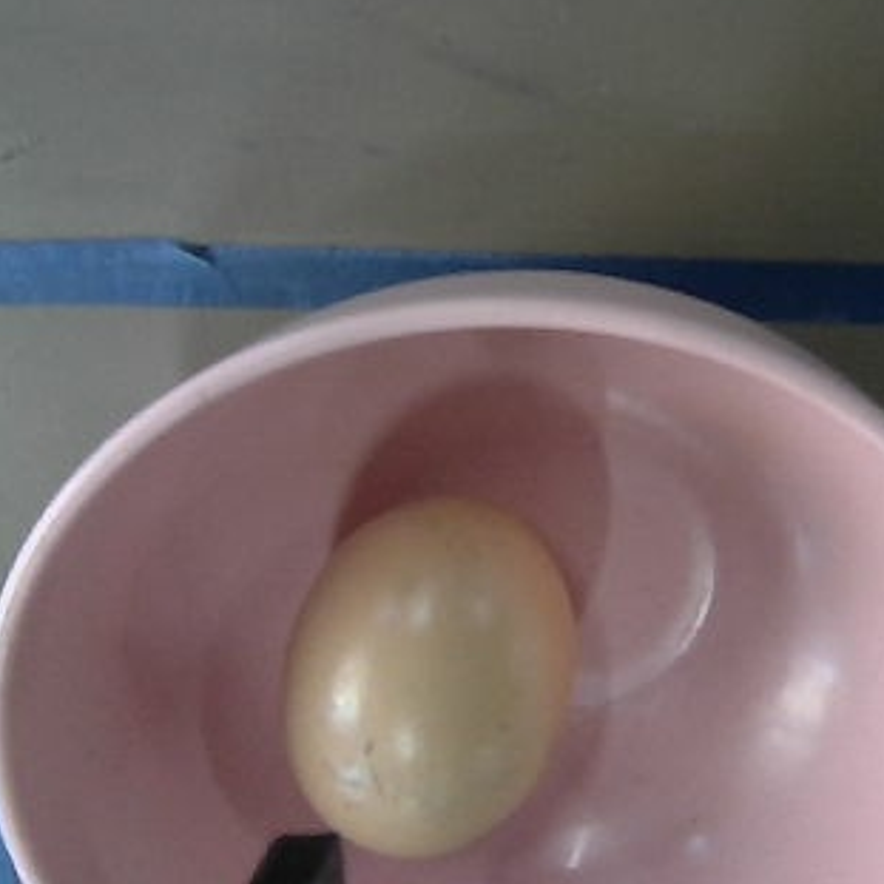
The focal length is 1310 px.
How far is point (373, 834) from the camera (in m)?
0.191
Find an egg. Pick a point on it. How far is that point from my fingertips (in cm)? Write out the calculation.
Where the fingertips would meet: at (737, 863), depth ≈ 16.0 cm
Egg: at (436, 635), depth ≈ 18.5 cm
Ahead = object depth - fingertip depth = 18.5 - 16.0 = 2.5 cm
Right of the fingertips ≈ -4.1 cm
Down from the fingertips ≈ -2.3 cm
Distance = √(ahead² + right² + down²) = √(2.5² + (-4.1)² + (-2.3)²) = 5.3 cm
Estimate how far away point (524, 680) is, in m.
0.189
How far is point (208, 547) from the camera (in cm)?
18.9
